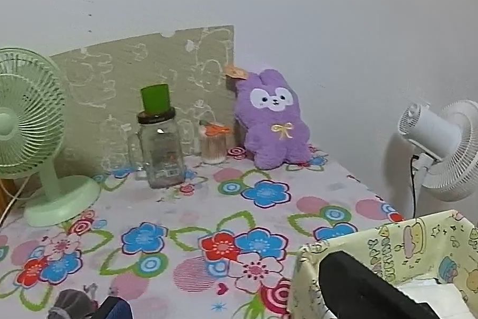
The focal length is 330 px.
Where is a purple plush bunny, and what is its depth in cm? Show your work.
Location: (266, 105)
Edge pixels: (245, 127), (299, 111)
Size in pixels = √((299 - 245)² + (127 - 111)²) = 56 px
Actual size ≈ 11.7 cm
Distance = focal length · actual size / size in pixels = 330 · 11.7 / 56 = 68.9 cm
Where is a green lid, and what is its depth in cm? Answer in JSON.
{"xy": [154, 95], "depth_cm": 52.2}
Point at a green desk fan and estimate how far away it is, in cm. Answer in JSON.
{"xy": [9, 98], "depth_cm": 34.4}
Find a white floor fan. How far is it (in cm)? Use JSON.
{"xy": [458, 141], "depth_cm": 72.5}
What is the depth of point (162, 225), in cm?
49.3
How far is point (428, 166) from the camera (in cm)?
78.8
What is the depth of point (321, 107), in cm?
78.4
